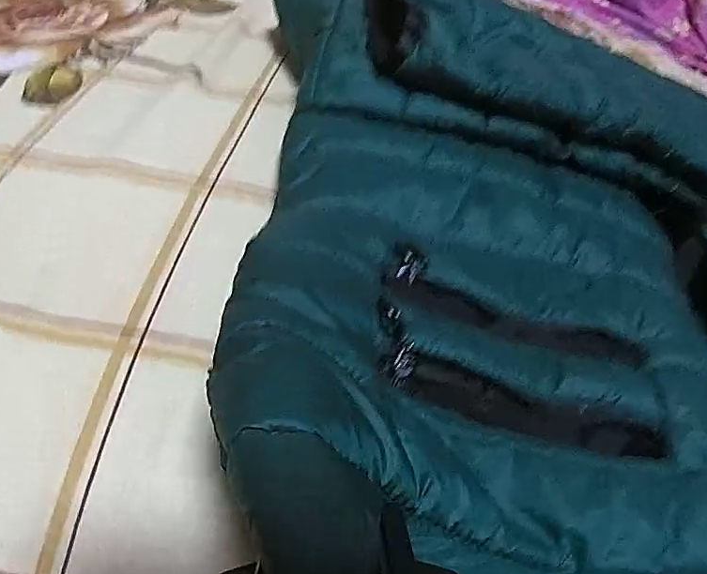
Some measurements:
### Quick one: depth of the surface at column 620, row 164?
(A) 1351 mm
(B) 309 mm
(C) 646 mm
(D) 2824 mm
B

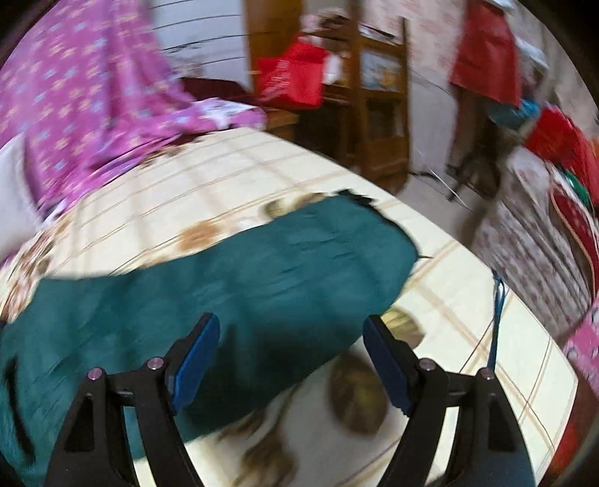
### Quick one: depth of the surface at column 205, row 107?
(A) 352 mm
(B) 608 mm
B

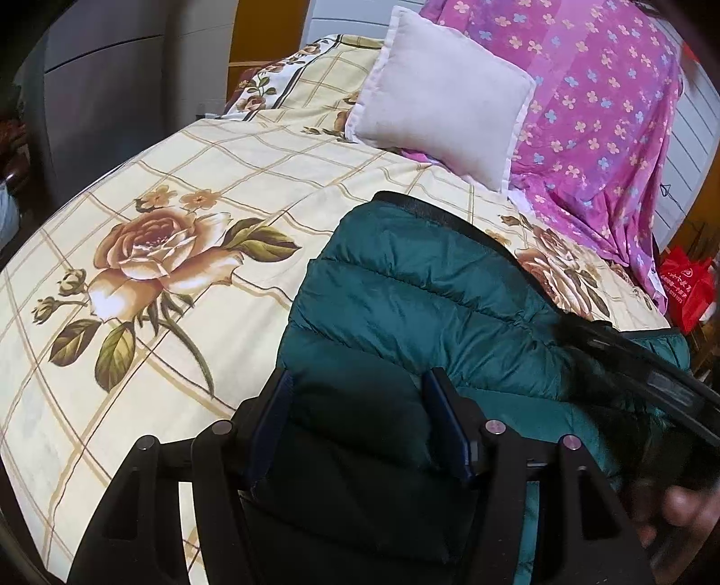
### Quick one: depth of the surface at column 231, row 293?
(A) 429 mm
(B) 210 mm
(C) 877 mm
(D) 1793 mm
B

